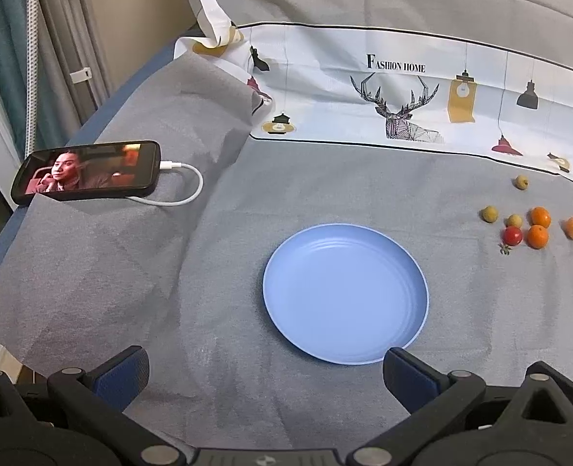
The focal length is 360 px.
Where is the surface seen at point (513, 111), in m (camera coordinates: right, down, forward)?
(0.507, -0.281, 0.659)

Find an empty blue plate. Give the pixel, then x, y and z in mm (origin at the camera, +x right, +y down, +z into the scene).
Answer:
(344, 293), at (71, 72, 429)

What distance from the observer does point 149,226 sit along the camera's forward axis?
325 millimetres

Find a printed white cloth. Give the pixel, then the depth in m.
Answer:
(425, 98), 0.684 m

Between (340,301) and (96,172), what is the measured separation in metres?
0.31

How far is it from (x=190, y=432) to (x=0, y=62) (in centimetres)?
93.0

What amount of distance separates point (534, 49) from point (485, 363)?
658 mm

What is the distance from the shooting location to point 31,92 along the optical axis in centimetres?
55.6

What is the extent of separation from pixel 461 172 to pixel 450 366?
37.4cm

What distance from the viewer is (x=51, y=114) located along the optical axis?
727 mm

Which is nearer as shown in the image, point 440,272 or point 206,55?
point 440,272

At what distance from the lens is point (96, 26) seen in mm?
816

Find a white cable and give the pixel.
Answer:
(200,180)

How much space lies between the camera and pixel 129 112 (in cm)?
40.2

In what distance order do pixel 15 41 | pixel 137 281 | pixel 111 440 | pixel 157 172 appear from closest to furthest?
pixel 111 440 → pixel 137 281 → pixel 157 172 → pixel 15 41

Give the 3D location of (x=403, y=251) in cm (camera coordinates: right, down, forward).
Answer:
(15.1, 2.2, 44.9)

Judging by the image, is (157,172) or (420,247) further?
(420,247)

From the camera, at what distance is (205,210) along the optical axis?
49.6 cm

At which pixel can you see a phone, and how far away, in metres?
(87, 171), 0.326 metres

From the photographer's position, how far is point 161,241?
0.34m

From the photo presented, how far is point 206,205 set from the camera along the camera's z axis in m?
0.50
